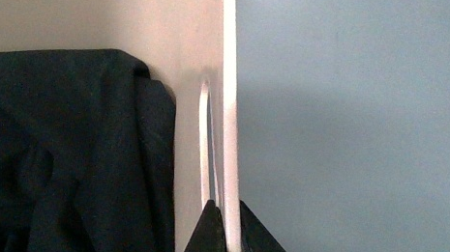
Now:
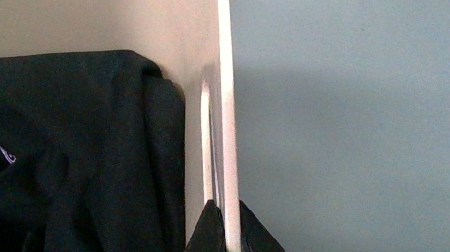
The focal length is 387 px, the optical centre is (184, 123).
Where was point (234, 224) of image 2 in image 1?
on the gripper
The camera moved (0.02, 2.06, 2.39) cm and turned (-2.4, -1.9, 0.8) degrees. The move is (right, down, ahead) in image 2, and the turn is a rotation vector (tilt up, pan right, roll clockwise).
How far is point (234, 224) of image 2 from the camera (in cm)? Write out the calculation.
Same point in image 1: it moves with the camera, so can't triangulate
Depth by eye ≈ 8.2 cm
